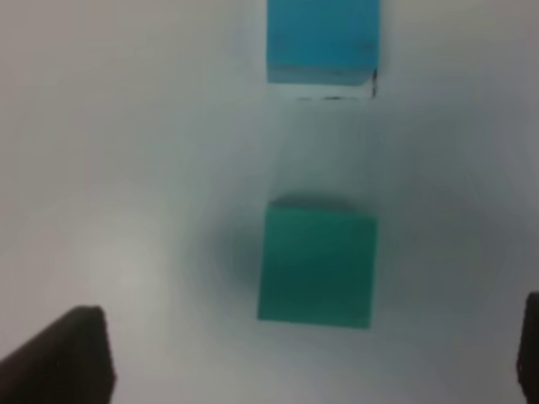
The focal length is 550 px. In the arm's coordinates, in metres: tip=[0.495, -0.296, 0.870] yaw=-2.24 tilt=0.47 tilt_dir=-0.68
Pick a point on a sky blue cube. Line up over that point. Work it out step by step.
Sky blue cube: at (323, 24)
Where the gripper would land: (290, 286)
Offset right in the picture ≈ 0.011 m
Offset up in the picture ≈ 0.093 m
Picture right, in the arm's axes = (cos(yaw), sin(yaw)) = (cos(-2.24), sin(-2.24)) = (-0.620, -0.784)
Picture up, in the arm's axes = (-sin(yaw), cos(yaw)) = (0.784, -0.620)
Move = offset right × picture right + offset up × picture up = 0.011 × (-0.620, -0.784) + 0.093 × (0.784, -0.620) = (0.066, -0.066) m
New position = tip + move = (0.495, -0.296) + (0.066, -0.066) = (0.561, -0.362) m
Distance to move = √(0.066² + (-0.066)²) = 0.093 m
Already lined up (within 0.02 m)? 0.093 ≥ 0.02, so no
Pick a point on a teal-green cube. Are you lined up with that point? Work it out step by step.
Teal-green cube: at (317, 266)
Where the gripper would land: (290, 286)
Offset right in the picture ≈ 0.009 m
Offset up in the picture ≈ 0.007 m
Picture right, in the arm's axes = (cos(yaw), sin(yaw)) = (cos(-2.24), sin(-2.24)) = (-0.620, -0.784)
Picture up, in the arm's axes = (-sin(yaw), cos(yaw)) = (0.784, -0.620)
Move = offset right × picture right + offset up × picture up = 0.009 × (-0.620, -0.784) + 0.007 × (0.784, -0.620) = (0.000, -0.011) m
New position = tip + move = (0.495, -0.296) + (0.000, -0.011) = (0.495, -0.307) m
Distance to move = √(0.000² + (-0.011)²) = 0.011 m
Lined up (within 0.02 m)? 0.011 < 0.02, so yes
